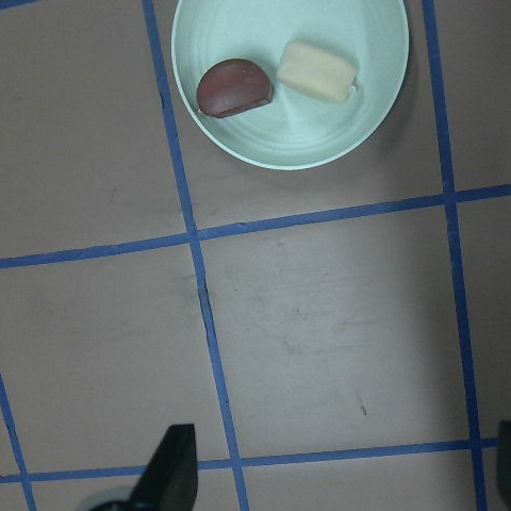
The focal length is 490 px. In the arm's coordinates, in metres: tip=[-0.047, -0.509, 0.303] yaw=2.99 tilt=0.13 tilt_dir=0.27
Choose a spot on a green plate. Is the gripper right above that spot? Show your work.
Green plate: pixel (296, 132)
Going straight down, the gripper lands at: (357, 267)
Error right in the image ≈ -0.056 m
Error up in the image ≈ 0.122 m
Image right, in the arm's axes = (cos(yaw), sin(yaw)) = (cos(2.99), sin(2.99)) = (-0.989, 0.151)
Image up, in the arm's axes = (-sin(yaw), cos(yaw)) = (-0.151, -0.989)
Move = error right × image right + error up × image up = -0.056 × (-0.989, 0.151) + 0.122 × (-0.151, -0.989) = (0.037, -0.129) m
Target = tip + move = (-0.047, -0.509) + (0.037, -0.129) = (-0.010, -0.638) m
Length of the move = √(0.037² + (-0.129)²) = 0.134 m
Lined up (within 0.02 m)? 0.134 ≥ 0.02, so no
